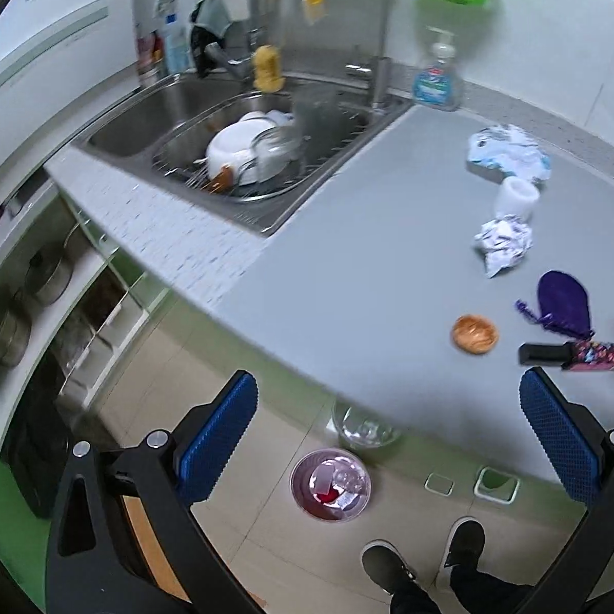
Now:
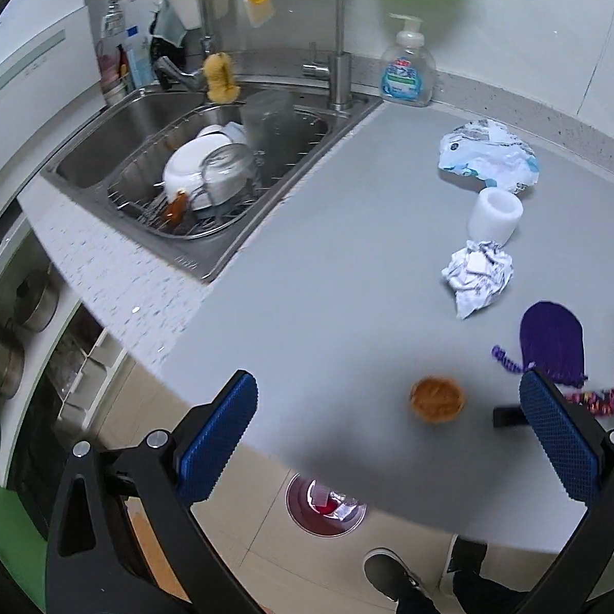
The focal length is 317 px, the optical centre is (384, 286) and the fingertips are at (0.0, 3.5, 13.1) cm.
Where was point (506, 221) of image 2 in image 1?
[525, 202]
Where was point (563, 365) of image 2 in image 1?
[573, 320]
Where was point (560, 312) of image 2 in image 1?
[568, 281]
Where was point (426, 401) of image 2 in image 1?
[466, 334]
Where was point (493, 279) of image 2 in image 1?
[518, 243]
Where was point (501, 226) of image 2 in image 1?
[521, 207]
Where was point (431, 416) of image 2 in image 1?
[472, 344]
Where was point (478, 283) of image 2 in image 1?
[506, 245]
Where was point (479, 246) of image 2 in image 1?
[506, 218]
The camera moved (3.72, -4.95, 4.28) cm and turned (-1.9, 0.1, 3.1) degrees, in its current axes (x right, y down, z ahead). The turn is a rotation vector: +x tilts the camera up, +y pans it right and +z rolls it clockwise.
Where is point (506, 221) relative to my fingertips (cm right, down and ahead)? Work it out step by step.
Match in image 1: (525, 202)
Lens distortion: too large to triangulate
Depth by eye ≈ 26.0 cm
Right of the camera ≈ 10.6 cm
Down from the camera ≈ -5.7 cm
Offset = (right, down, depth) − fingertips = (10.6, -5.7, 26.0) − (0.0, 3.5, 13.1) = (10.6, -9.2, 12.9) cm
If I closed now, would that point be between the fingertips? no
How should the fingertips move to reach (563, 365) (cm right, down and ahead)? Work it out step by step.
Match in image 1: (573, 320)
Lens distortion: too large to triangulate
Depth by eye ≈ 21.9 cm
Right of the camera ≈ 14.4 cm
Down from the camera ≈ 6.3 cm
Offset = (right, down, depth) − fingertips = (14.4, 6.3, 21.9) − (0.0, 3.5, 13.1) = (14.4, 2.8, 8.8) cm
If I closed now, would that point be between the fingertips? no
